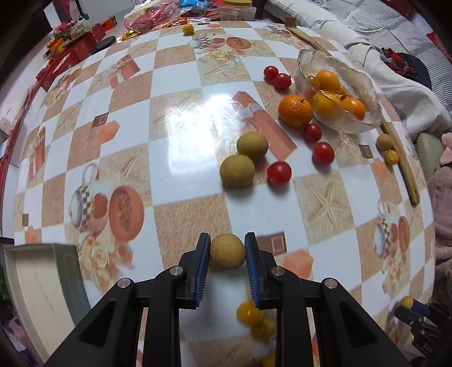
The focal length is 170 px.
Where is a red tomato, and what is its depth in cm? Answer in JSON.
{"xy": [278, 172], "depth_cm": 13.8}
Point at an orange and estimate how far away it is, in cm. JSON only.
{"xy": [294, 108], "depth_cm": 14.6}
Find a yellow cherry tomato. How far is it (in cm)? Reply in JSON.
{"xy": [248, 315], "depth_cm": 10.8}
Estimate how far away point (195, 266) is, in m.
0.083
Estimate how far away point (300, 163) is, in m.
0.159
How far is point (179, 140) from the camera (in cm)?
16.0
